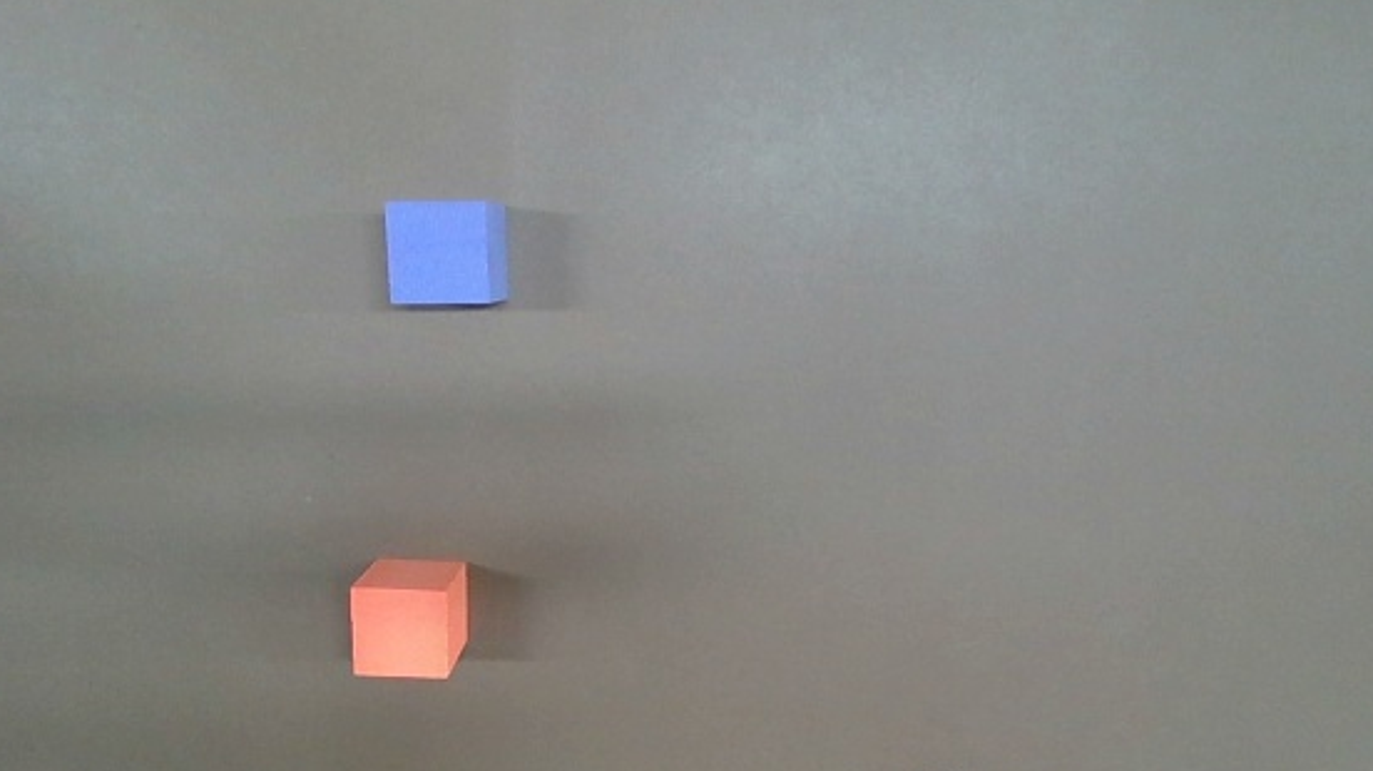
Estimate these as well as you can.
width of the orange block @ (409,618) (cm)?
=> About 7.8 cm
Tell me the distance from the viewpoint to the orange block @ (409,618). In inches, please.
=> About 24.1 in
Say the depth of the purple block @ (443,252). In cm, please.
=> About 56.6 cm
